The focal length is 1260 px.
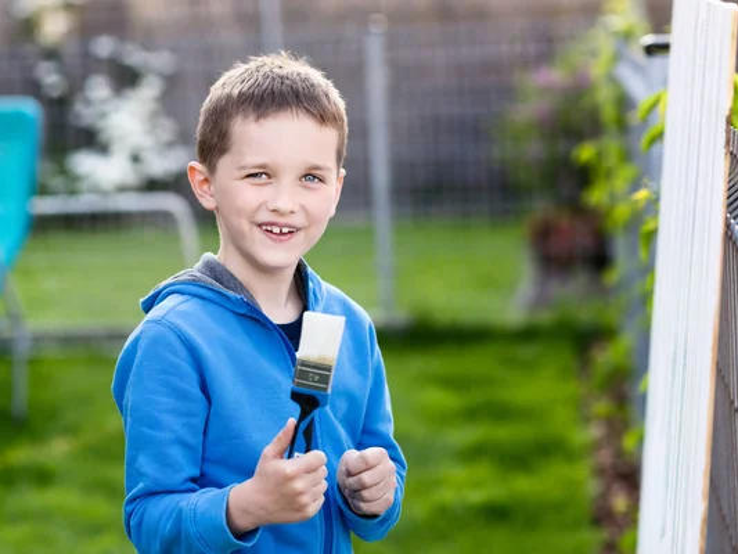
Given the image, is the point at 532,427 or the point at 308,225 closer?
the point at 308,225

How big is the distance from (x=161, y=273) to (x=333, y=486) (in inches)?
237

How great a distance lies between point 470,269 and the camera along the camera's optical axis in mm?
8513

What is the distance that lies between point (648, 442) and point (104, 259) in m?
5.47

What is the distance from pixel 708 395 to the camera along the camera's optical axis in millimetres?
1498

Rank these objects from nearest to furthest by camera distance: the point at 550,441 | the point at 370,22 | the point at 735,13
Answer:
1. the point at 735,13
2. the point at 550,441
3. the point at 370,22

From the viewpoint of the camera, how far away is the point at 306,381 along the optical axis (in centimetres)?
164

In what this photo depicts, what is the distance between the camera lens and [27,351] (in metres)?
6.86

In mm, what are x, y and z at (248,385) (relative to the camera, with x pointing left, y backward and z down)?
(174, -1819, 157)

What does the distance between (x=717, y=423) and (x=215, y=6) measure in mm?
9343

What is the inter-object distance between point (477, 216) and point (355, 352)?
5.03 meters

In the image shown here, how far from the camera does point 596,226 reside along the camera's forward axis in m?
7.17

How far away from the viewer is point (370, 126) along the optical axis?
694 cm

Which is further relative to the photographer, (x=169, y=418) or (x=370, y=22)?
(x=370, y=22)

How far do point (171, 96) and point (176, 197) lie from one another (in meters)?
0.61

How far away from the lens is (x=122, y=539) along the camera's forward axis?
169 inches

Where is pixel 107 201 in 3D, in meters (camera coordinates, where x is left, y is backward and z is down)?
(1.42, -6.84, -0.41)

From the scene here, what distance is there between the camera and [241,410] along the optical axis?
5.90ft

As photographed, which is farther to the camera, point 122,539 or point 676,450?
point 122,539

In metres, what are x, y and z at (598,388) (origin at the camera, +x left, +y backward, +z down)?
(-1.08, -5.91, 0.52)

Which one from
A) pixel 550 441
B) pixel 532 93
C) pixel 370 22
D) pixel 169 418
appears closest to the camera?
pixel 169 418

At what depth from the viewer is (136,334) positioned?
1810 mm

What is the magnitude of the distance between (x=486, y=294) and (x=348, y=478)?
6.08 m
